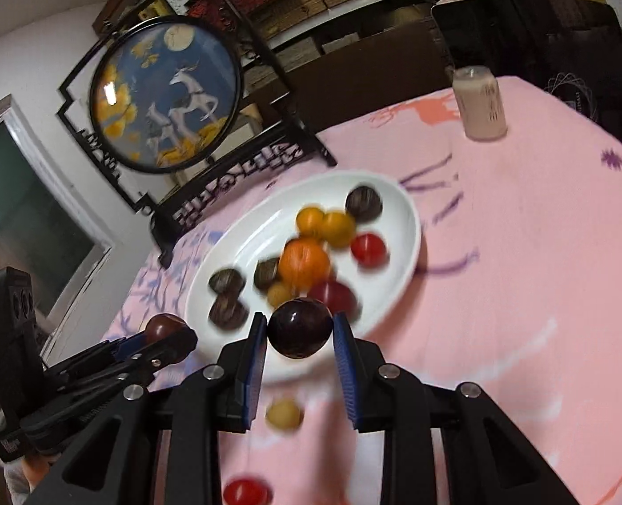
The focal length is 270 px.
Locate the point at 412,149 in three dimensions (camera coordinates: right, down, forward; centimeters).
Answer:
(14.4, -14.4, 34.7)

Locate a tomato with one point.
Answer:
[246, 494]

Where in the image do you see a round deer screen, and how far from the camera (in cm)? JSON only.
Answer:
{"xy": [163, 94], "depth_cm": 37.4}

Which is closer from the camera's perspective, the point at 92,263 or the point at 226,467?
the point at 226,467

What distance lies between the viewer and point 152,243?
51.56 inches

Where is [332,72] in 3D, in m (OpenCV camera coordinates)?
(0.091, -0.723, 0.925)

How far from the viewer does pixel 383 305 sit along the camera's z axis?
17.3cm

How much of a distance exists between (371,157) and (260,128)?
92.4 cm

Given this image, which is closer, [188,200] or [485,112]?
[485,112]

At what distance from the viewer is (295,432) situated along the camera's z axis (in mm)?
166

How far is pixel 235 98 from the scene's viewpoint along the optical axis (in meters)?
0.414

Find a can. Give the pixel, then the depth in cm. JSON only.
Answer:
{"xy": [479, 103], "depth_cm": 24.8}

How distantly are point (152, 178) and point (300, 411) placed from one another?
5.115 feet

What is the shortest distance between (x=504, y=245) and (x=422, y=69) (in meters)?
0.976

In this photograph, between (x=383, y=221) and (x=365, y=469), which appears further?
(x=383, y=221)

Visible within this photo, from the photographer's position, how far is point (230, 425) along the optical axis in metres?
0.064

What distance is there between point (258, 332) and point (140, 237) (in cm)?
145.9

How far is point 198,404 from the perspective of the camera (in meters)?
0.062

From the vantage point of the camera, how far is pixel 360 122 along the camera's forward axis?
0.506 meters

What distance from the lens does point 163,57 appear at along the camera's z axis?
0.334m

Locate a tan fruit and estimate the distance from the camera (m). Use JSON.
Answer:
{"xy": [283, 413], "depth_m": 0.163}
